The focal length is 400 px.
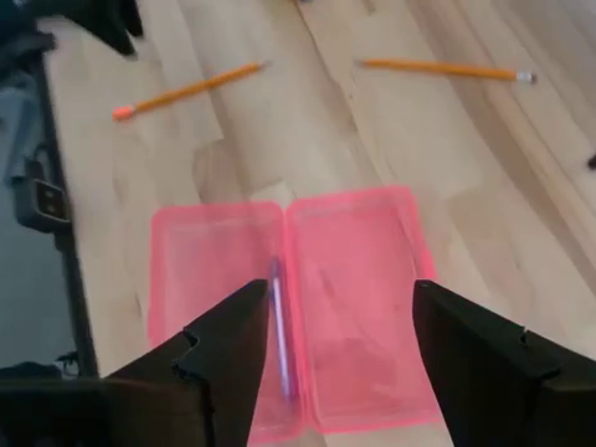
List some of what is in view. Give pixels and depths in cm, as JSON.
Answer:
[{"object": "pink case", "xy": [291, 292], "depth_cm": 39.0}]

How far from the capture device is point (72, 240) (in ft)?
1.491

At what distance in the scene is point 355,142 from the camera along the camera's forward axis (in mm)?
424

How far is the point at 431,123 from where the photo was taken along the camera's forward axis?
0.415 m

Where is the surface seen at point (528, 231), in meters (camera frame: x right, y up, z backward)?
(0.214, -0.008, -0.366)

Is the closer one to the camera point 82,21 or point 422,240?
point 82,21

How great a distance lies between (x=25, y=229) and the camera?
1528 mm

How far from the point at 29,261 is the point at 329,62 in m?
1.481

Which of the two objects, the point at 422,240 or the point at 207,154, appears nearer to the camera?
the point at 422,240

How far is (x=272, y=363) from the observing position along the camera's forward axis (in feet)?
1.225

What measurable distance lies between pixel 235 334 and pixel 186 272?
359 millimetres

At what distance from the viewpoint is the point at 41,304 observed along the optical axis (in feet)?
4.652

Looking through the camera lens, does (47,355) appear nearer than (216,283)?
No

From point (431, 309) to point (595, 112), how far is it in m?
0.415

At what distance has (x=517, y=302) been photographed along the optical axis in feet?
1.151

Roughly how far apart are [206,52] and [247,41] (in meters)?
0.053

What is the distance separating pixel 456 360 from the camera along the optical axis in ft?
0.266

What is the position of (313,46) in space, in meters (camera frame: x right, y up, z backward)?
(0.019, 0.208, -0.472)
